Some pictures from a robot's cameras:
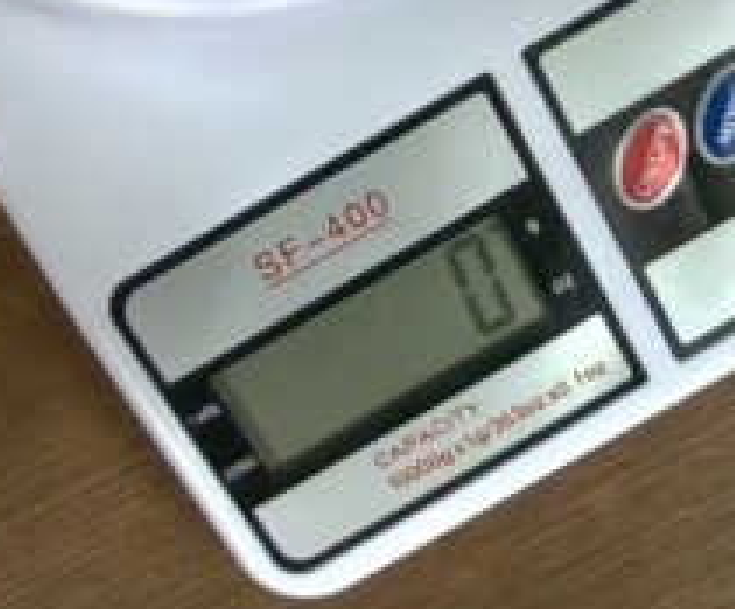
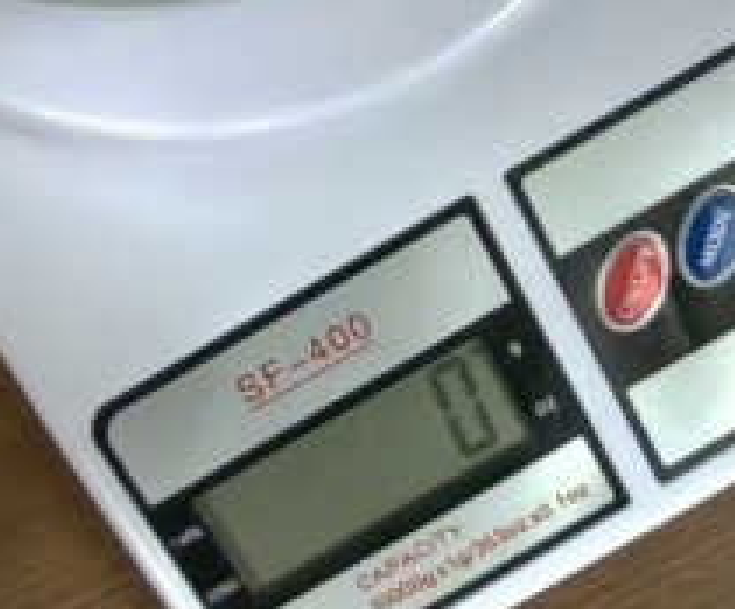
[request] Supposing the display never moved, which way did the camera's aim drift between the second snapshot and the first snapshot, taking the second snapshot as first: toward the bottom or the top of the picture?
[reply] the bottom
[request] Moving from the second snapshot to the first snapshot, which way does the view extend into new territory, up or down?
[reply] down
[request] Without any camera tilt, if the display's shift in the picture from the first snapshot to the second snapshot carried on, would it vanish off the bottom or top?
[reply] bottom
